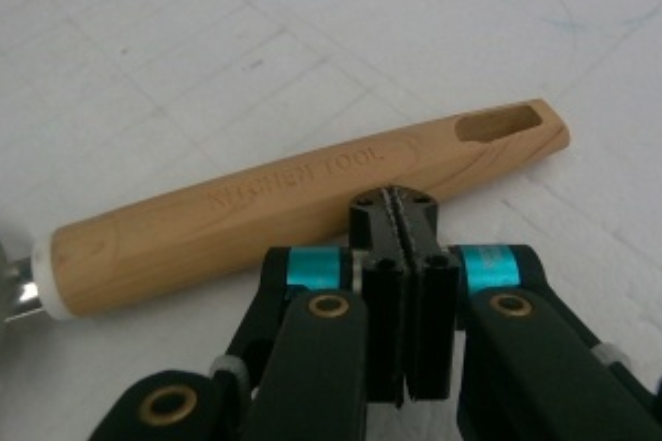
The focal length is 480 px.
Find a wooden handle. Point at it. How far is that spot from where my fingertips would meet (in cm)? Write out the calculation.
Where the fingertips would meet: at (377, 239), depth ~ 11.2 cm
Wooden handle: at (159, 245), depth ~ 10.0 cm
Ahead = object depth - fingertip depth = 10.0 - 11.2 = -1.2 cm
Right of the fingertips ~ -4.6 cm
Down from the fingertips ~ 0.1 cm
Straight-line distance = sqrt(ahead**2 + right**2 + down**2) = sqrt((-1.2)**2 + (-4.6)**2 + 0.1**2) = 4.8 cm
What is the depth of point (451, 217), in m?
0.12
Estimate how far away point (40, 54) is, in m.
0.15
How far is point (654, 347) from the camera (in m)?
0.10
